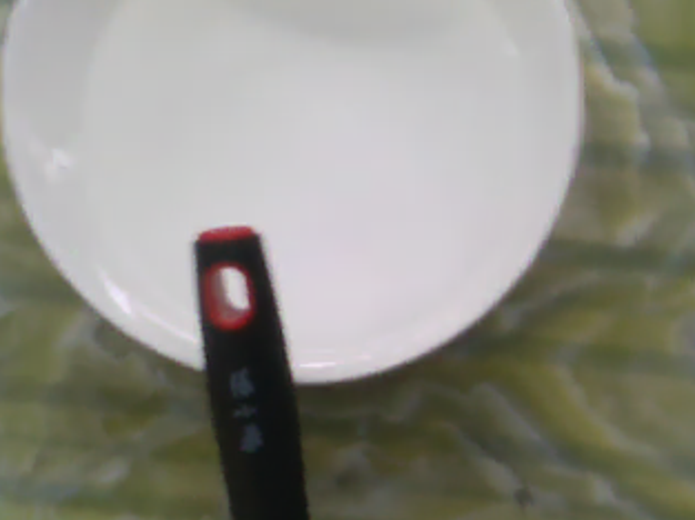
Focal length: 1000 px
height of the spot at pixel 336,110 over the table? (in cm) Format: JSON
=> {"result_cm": 2.0}
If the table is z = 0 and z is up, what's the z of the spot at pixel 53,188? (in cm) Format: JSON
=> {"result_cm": 7.2}
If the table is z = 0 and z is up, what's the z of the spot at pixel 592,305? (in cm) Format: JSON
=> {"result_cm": 0.0}
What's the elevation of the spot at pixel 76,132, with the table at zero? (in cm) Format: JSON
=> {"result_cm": 5.7}
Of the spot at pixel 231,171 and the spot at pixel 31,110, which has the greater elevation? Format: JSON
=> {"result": "spot at pixel 31,110"}
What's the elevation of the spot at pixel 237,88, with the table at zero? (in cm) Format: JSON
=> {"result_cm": 2.3}
